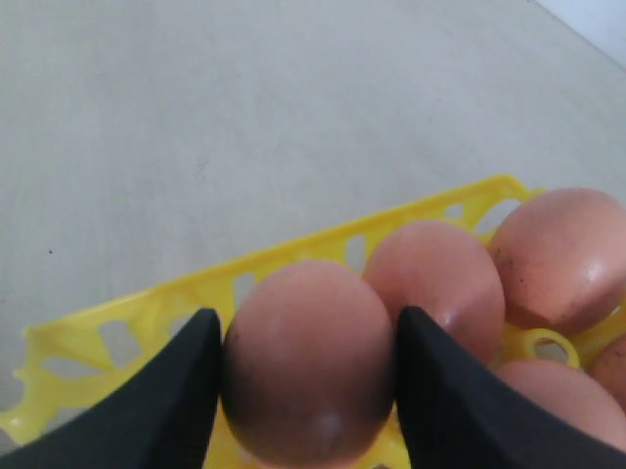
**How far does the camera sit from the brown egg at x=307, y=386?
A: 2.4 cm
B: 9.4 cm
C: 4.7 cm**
B: 9.4 cm

